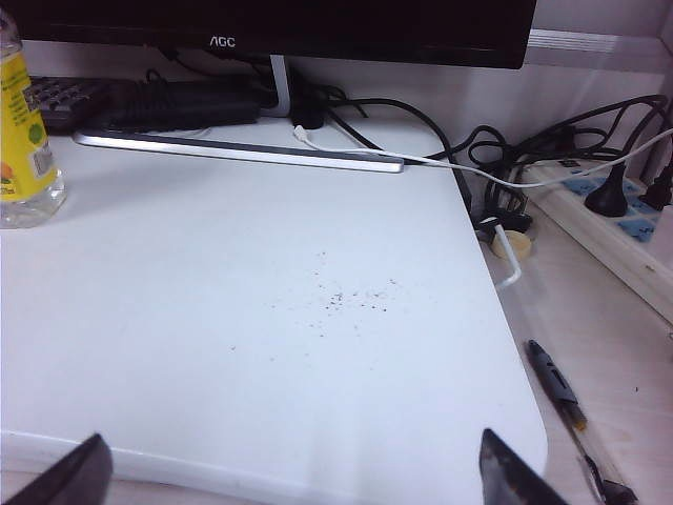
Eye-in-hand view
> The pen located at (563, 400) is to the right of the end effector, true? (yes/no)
yes
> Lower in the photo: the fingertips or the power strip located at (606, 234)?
The fingertips are lower in the photo.
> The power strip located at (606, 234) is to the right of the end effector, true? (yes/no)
yes
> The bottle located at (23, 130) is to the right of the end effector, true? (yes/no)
no
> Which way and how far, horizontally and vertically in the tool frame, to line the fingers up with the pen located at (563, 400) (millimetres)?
The in-plane displacement from the gripper axis to the pen located at (563, 400) amounts to 138 millimeters to the right and 144 millimeters down.
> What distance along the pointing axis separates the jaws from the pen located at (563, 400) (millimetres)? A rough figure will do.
Approximately 139 millimeters.
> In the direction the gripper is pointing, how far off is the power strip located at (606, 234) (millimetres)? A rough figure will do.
306 millimeters in the pointing direction.
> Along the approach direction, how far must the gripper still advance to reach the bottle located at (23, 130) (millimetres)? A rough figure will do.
About 232 millimeters.
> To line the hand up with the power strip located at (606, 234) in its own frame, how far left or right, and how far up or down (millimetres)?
Move 232 millimeters to the right and 124 millimeters down.
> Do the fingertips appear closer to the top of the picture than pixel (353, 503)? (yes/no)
Yes.
